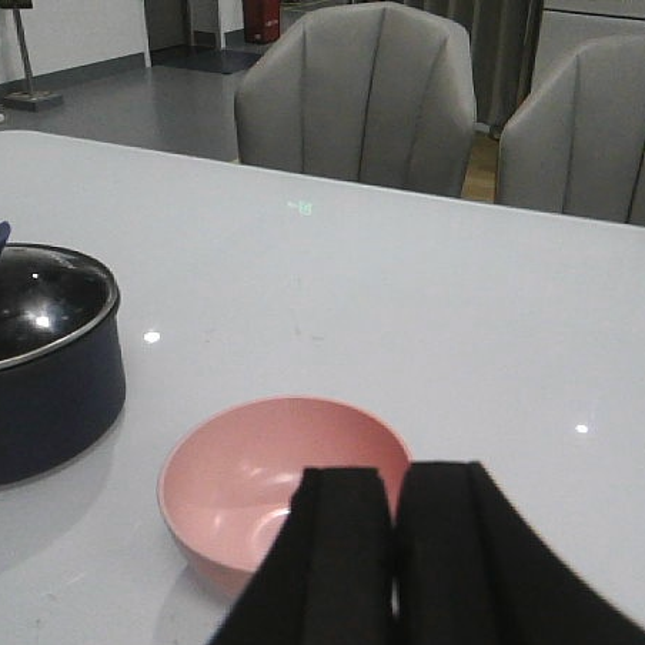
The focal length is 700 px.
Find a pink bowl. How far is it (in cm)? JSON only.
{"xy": [230, 478], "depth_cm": 40.7}
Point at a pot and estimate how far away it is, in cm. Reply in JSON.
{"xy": [24, 370], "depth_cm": 39.6}
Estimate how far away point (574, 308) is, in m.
0.67
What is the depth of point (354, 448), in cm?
42.8
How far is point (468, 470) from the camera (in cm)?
11.3
